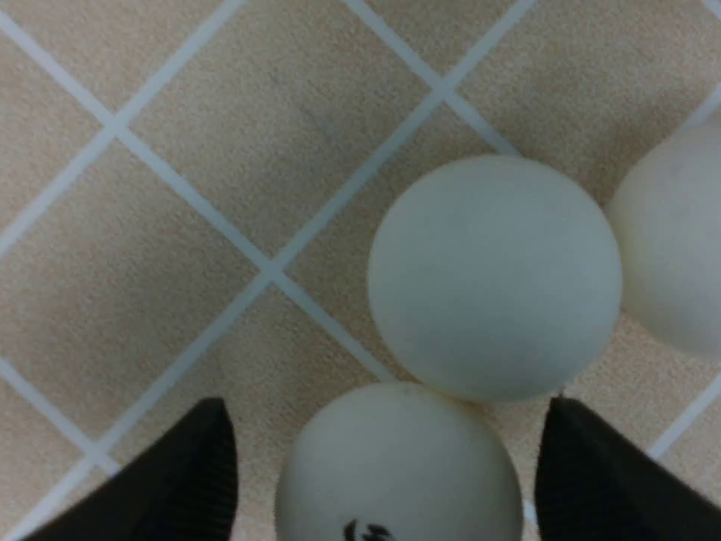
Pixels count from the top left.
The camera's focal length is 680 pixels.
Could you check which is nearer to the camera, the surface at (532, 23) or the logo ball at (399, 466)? The logo ball at (399, 466).
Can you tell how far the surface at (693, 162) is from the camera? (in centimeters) 10.0 cm.
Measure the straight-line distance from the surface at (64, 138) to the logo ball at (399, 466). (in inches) 3.4 in.
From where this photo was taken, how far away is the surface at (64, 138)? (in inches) 5.0 in.
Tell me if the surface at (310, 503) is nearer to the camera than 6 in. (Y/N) Y.
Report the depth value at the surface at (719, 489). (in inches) 5.1 in.
